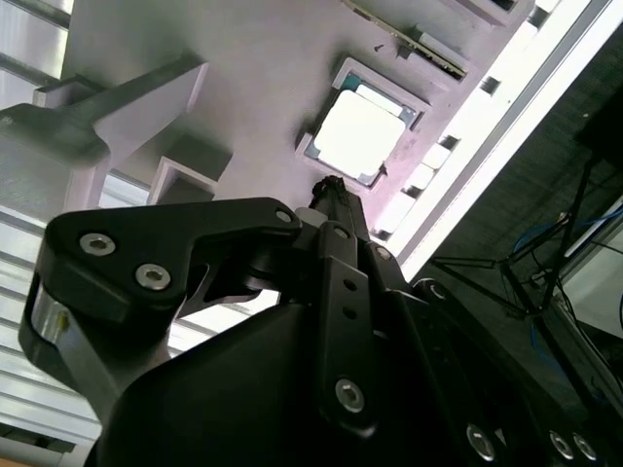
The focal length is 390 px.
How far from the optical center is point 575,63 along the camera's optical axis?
0.22 metres

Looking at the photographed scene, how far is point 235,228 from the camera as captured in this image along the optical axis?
10.1cm

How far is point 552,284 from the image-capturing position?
0.97 meters

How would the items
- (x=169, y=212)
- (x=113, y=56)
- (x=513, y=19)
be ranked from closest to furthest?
(x=169, y=212), (x=513, y=19), (x=113, y=56)

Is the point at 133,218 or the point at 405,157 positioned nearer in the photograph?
the point at 133,218

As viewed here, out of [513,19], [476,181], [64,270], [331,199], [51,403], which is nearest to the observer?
[64,270]

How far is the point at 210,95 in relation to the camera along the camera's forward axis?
0.23 metres

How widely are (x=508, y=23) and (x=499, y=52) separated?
0.03m

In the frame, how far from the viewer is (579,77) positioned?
3.216ft

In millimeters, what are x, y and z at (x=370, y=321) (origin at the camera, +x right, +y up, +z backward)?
(14, -21, -88)

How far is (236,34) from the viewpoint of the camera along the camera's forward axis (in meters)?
0.21

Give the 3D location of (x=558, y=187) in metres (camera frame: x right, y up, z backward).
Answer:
(0.745, 0.130, -1.148)

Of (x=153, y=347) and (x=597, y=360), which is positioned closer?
(x=153, y=347)

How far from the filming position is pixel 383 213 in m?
0.27

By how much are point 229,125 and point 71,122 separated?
0.13 metres

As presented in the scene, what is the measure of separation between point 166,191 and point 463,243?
1184 mm

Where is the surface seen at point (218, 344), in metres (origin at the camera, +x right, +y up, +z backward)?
(-0.017, -0.022, -0.073)

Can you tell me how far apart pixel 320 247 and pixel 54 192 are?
0.256ft

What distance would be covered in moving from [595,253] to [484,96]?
115.1 cm

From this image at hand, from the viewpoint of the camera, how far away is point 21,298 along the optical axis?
0.33m

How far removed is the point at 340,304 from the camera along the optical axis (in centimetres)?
8.7

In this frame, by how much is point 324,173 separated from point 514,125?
12.2 cm

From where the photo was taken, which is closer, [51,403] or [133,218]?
[133,218]
